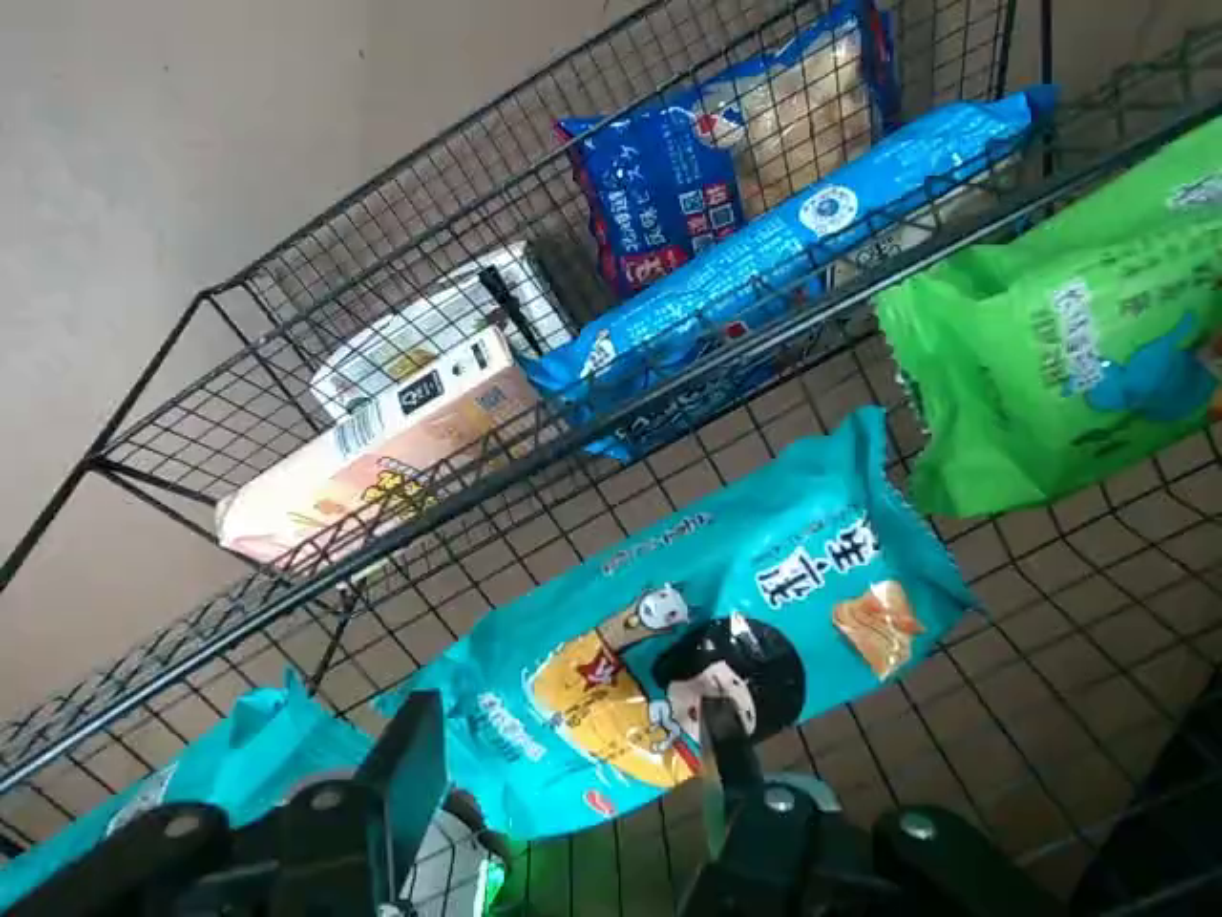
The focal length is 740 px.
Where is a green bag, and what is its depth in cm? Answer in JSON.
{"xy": [1070, 363], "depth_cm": 12.1}
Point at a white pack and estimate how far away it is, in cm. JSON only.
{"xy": [411, 390], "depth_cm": 31.9}
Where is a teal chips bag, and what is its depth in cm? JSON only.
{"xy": [707, 614], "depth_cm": 14.1}
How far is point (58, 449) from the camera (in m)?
0.52
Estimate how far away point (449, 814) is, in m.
0.64
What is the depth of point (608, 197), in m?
0.42
